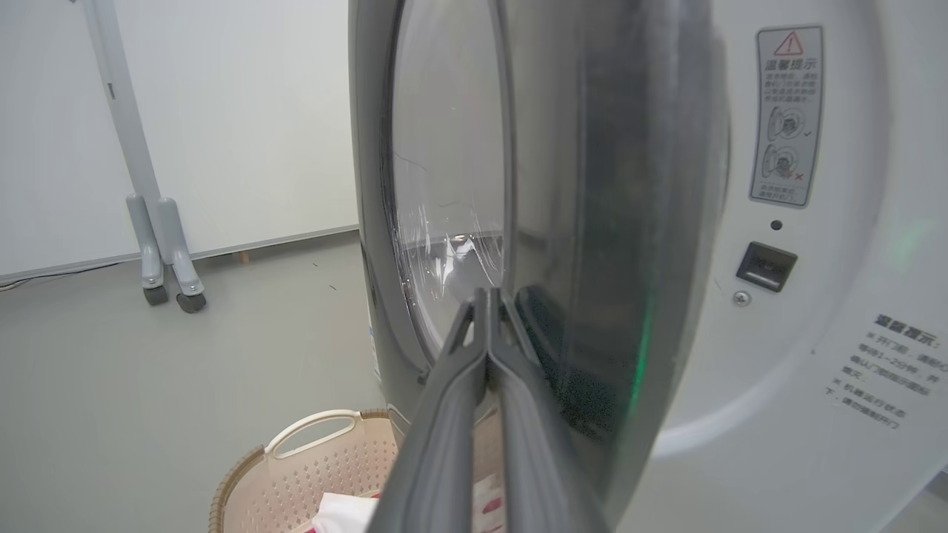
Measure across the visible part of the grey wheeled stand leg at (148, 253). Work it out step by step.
Actual span ≈ 30.4 cm
Endpoints: (137, 194), (158, 303)
Span in the image = √((158 - 137)² + (303 - 194)²) = 111 px
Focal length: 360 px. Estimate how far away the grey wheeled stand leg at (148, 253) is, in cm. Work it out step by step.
Distance = focal length · actual span / span in the image = 360 · 30.4 / 111 = 98.6 cm
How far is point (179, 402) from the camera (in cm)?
66.4
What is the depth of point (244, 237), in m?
1.103
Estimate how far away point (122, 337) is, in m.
0.828
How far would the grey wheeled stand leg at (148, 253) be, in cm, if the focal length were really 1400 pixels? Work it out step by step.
Distance = focal length · actual span / span in the image = 1400 · 30.4 / 111 = 383.4 cm
